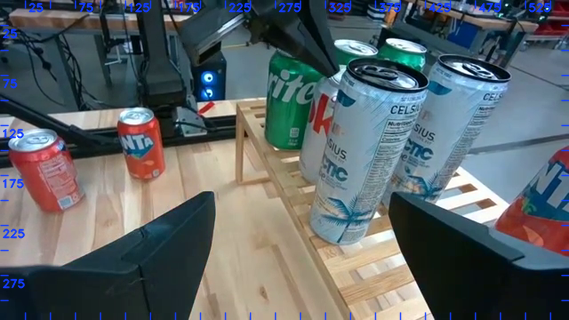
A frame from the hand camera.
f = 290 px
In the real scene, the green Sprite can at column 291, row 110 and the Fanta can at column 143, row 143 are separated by 29 cm, point to point.
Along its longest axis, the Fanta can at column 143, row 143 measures 13 cm.
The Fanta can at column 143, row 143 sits 48 cm from the camera.
